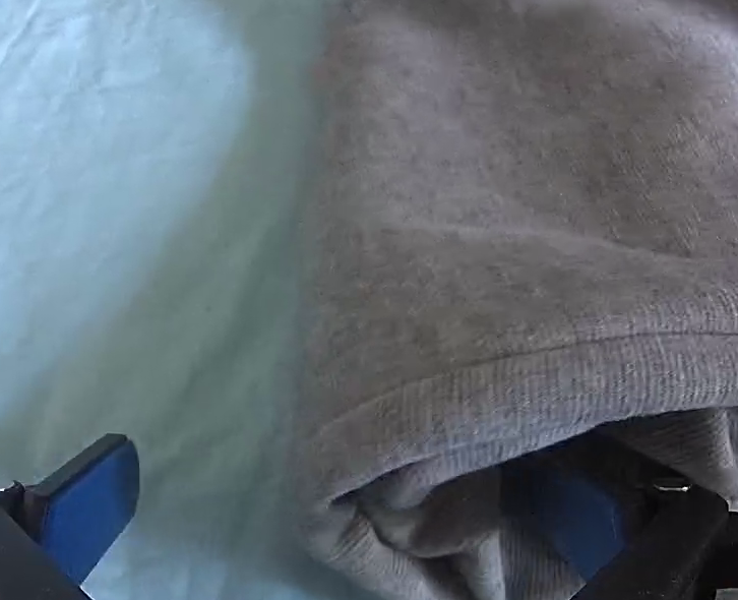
<question>does the spot at pixel [185, 199] sit closer to the lens than the spot at pixel [392, 164] does
a) Yes
b) No</question>
<answer>b</answer>
<question>What's the camera depth reading for the folded grey pants @ [662, 119]?
a) 16.6 centimetres
b) 11.6 centimetres</question>
<answer>a</answer>
<question>How far does the folded grey pants @ [662, 119] sit from the spot at pixel [445, 2]?
a) 3.4 centimetres
b) 7.3 centimetres
c) 15.7 centimetres
d) 1.6 centimetres</question>
<answer>b</answer>
